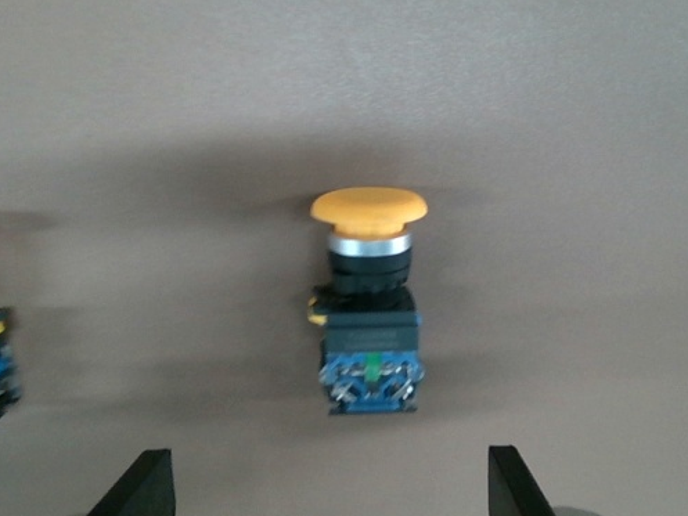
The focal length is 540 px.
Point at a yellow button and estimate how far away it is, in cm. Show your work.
Pixel: (364, 212)
Opposite edges: (312, 213), (425, 213)
Size in the image = 425 - 312 = 113 px
Real size ≈ 4.0 cm
Depth = focal length * real size / size in the image = 540 * 4.0 / 113 = 19.1 cm
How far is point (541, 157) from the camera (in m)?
0.203
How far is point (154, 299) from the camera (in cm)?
20.6
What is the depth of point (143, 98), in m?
0.187
